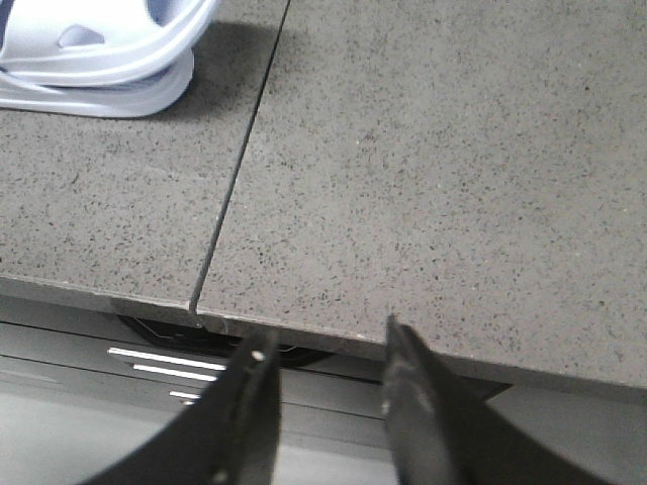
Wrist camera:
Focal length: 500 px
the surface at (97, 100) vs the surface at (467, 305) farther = surface at (97, 100)
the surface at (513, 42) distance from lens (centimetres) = 39.3
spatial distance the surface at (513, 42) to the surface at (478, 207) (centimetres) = 15.9
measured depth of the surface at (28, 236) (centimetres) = 31.0
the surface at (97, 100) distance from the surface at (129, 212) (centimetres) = 8.6
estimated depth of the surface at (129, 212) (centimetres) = 31.9
